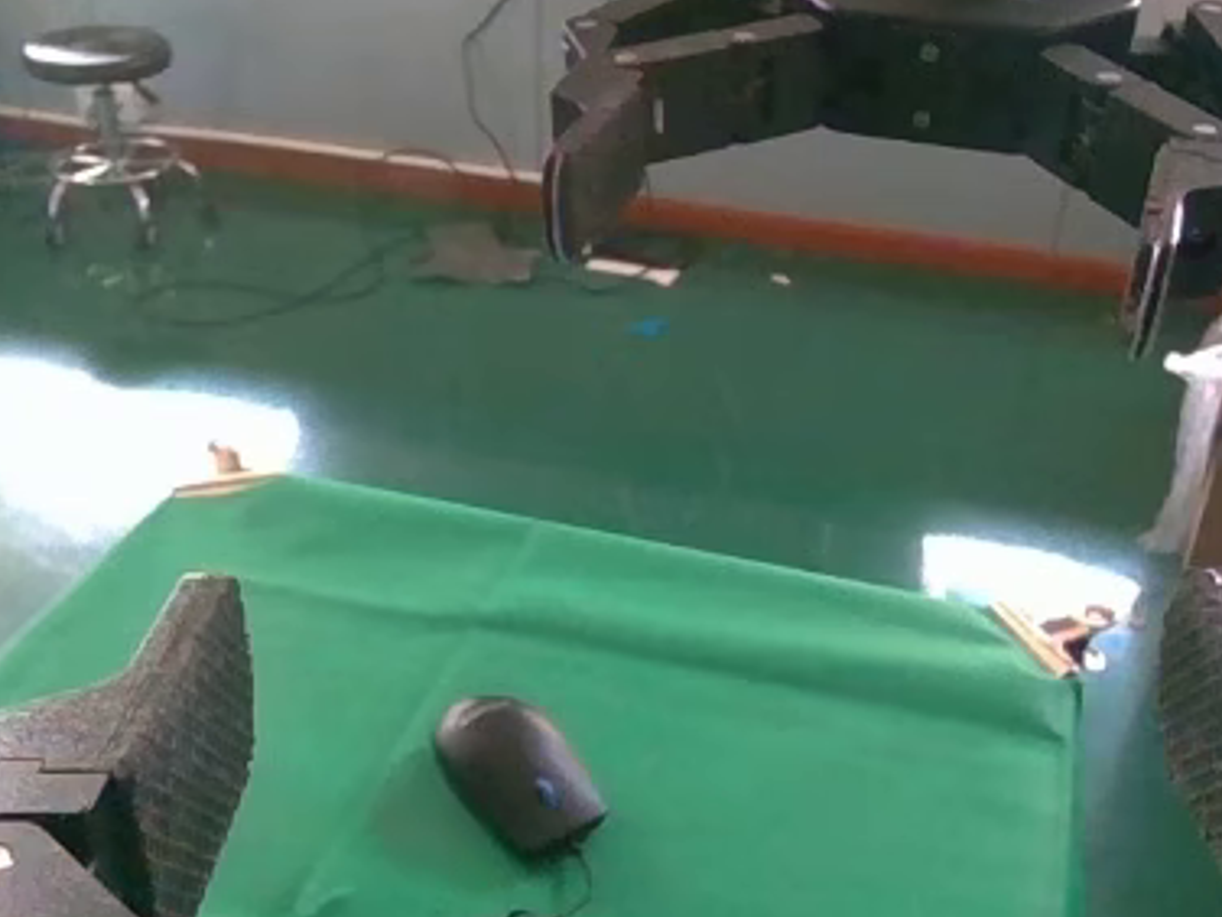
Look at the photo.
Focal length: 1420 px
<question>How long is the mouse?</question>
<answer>Around 9.3 cm, longest side.</answer>
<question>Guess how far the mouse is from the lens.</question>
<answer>Somewhere near 65.8 cm.</answer>
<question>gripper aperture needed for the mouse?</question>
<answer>The mouse: about 5.4 cm.</answer>
